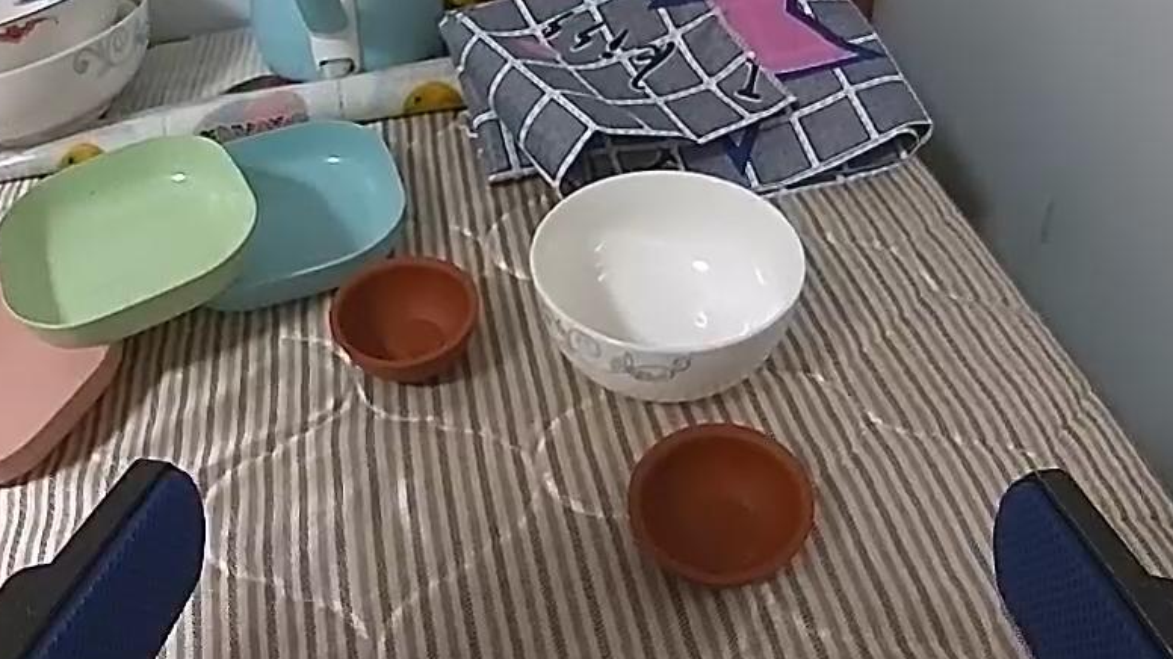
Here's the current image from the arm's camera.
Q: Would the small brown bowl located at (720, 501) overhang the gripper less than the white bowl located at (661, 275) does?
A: yes
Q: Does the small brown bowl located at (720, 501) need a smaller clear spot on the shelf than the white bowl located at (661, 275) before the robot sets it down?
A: yes
